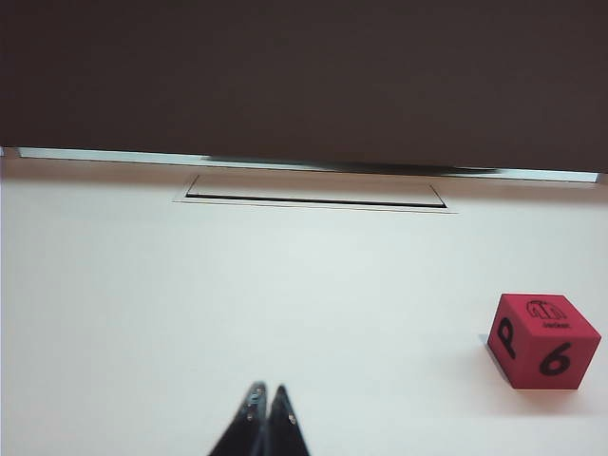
Prompt: which way to nudge the arm for the red block at (544, 340), left or right
Response: right

Prompt: Forward gap along the tool axis between gripper tips and the red block at (544, 340)?
Response: about 0.164 m

